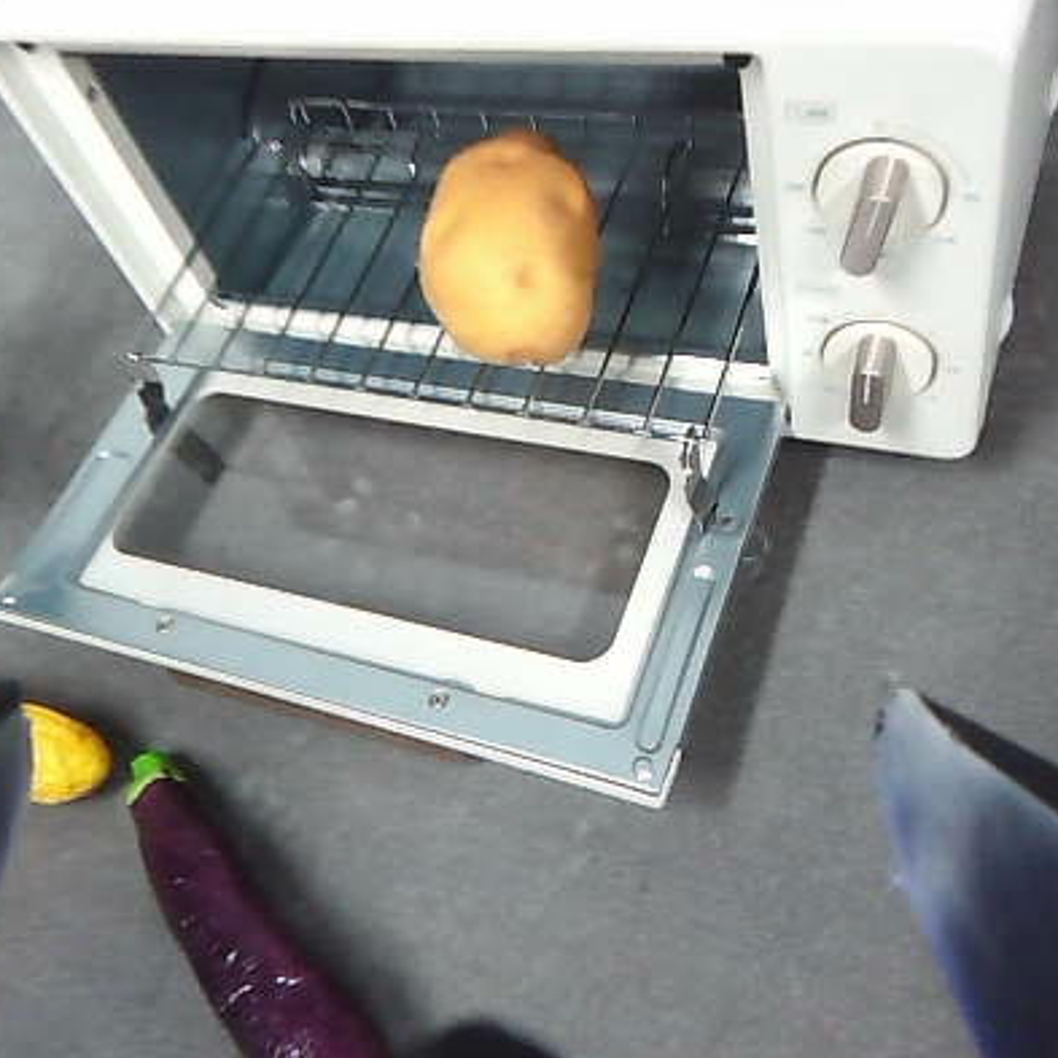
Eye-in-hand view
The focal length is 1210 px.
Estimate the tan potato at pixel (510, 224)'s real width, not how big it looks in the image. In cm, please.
6.2 centimeters
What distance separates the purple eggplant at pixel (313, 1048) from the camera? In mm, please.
369 millimeters
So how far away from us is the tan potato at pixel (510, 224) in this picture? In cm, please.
40.7 centimeters
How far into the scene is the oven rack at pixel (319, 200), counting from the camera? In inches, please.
24.3 inches
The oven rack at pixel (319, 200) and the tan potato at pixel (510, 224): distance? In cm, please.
23.4 centimeters
